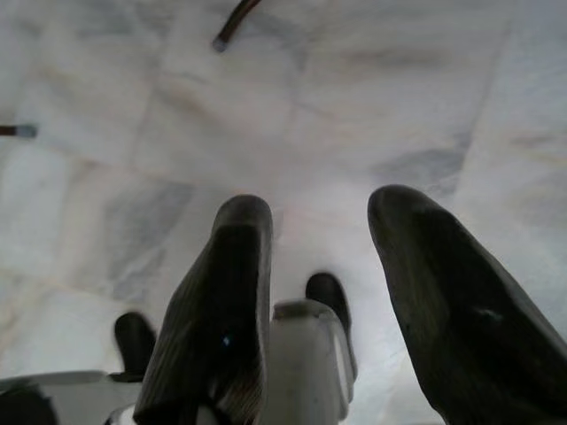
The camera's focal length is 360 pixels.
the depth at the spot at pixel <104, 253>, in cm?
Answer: 69.9 cm
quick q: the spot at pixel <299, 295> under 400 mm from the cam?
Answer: No
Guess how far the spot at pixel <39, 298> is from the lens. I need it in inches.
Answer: 27.7 in
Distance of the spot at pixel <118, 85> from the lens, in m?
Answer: 0.787 m
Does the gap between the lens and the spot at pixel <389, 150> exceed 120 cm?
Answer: No
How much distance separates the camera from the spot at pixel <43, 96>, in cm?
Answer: 82.5 cm
